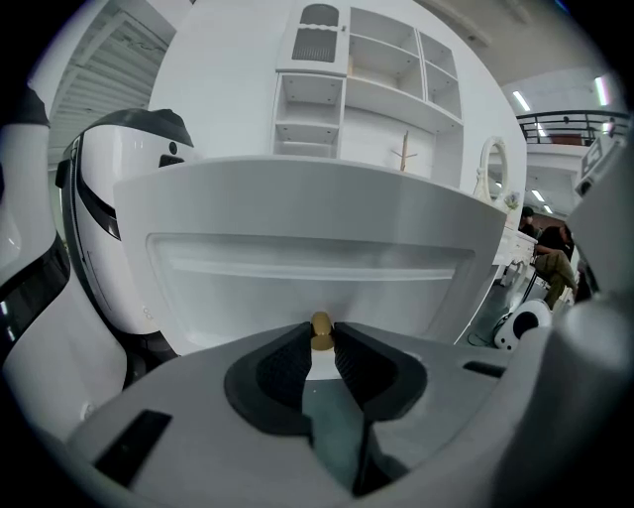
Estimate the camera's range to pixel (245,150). 703 mm
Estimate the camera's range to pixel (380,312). 122 mm
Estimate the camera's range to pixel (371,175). 91 mm
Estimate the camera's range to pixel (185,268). 100 mm
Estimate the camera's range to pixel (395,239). 104 mm
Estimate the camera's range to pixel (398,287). 116 mm
